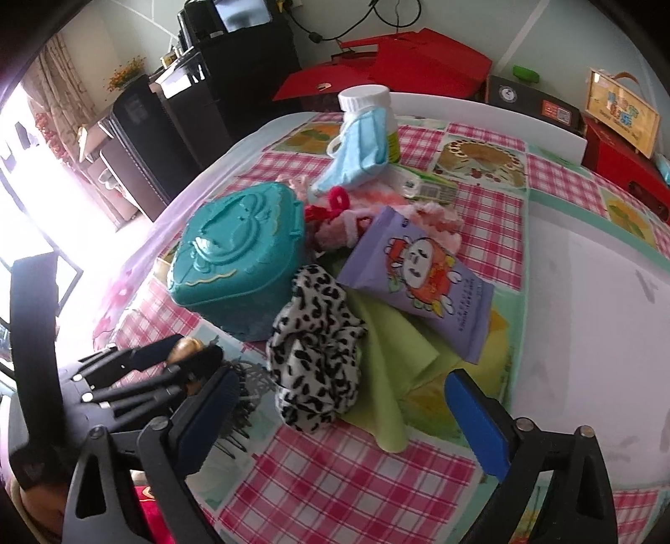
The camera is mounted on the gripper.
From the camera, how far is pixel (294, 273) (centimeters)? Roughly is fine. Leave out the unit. 13
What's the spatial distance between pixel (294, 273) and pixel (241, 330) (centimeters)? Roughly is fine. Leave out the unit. 6
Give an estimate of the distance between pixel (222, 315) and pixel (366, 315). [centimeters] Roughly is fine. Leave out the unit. 8
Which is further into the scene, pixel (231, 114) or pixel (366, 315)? pixel (231, 114)
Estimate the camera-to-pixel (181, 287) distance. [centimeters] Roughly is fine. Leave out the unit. 12
